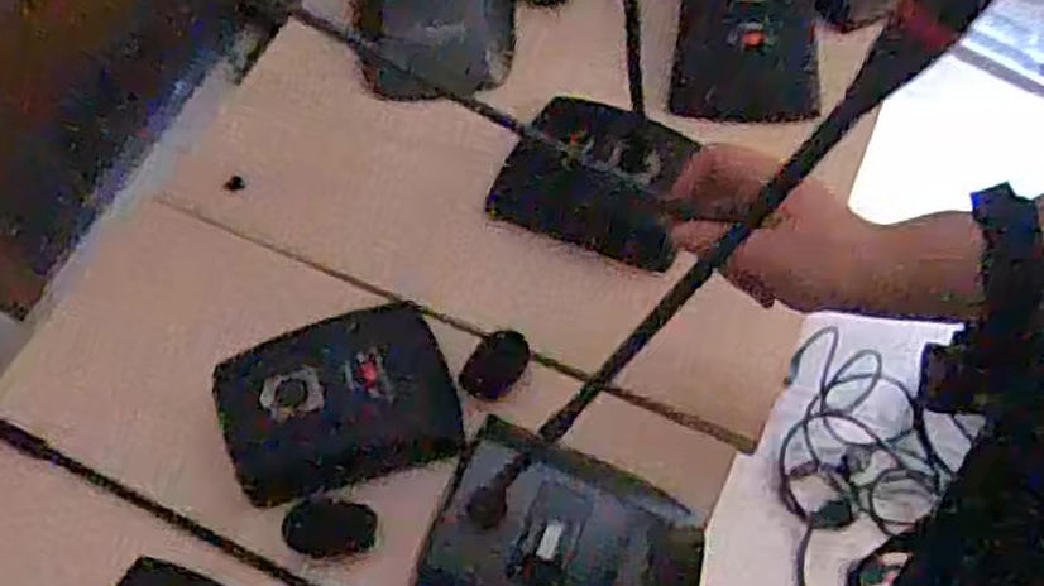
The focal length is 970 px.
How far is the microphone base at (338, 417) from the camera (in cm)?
58.2
